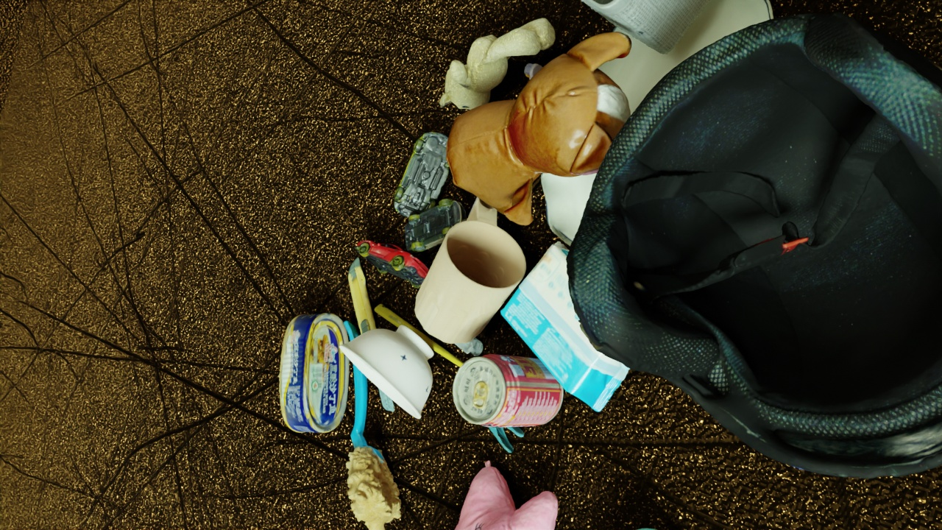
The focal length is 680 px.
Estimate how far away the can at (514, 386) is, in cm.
63.6
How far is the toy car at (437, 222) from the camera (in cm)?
76.7
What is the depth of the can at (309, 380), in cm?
84.1
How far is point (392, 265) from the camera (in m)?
0.784
